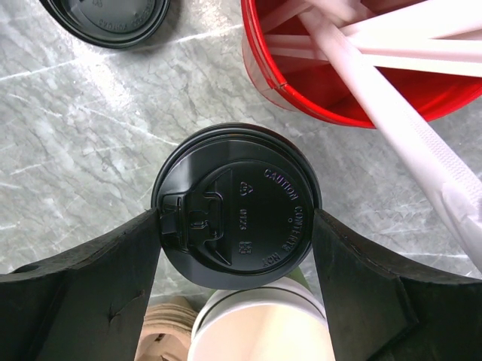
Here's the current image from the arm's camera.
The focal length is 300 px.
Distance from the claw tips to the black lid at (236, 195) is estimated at 0.5 inches.
